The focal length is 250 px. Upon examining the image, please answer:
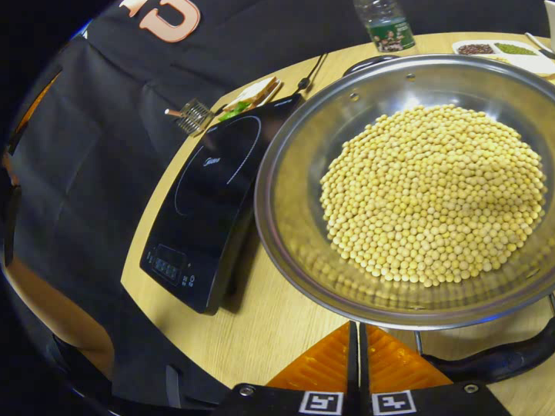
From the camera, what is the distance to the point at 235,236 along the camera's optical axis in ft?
0.916

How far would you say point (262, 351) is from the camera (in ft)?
0.723

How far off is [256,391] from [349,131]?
26.1 cm

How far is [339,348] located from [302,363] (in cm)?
2.1

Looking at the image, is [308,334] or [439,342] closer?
[439,342]

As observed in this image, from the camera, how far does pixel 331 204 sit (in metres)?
0.233

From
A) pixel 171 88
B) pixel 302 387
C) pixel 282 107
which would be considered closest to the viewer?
pixel 302 387

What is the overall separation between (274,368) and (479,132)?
322mm

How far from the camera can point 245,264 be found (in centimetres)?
29.2

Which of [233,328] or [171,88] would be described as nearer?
[233,328]

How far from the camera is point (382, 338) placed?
0.100 m

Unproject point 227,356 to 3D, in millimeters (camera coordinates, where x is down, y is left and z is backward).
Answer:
(190, 72, -247)

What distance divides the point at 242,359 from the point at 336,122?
1.002ft

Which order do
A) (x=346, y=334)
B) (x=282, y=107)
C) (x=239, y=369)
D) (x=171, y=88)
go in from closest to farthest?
(x=346, y=334) → (x=239, y=369) → (x=282, y=107) → (x=171, y=88)

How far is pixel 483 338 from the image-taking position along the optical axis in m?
0.109

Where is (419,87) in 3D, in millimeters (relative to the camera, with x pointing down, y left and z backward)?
(-147, -131, -204)

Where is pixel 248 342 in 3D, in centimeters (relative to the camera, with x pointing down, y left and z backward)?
(15.9, 4.1, -23.7)

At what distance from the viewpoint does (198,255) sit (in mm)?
296

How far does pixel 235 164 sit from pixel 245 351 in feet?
0.869

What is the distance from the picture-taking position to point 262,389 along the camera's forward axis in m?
0.065

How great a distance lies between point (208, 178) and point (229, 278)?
0.604 feet

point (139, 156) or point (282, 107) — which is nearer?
point (282, 107)

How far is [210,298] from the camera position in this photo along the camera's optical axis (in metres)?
0.249
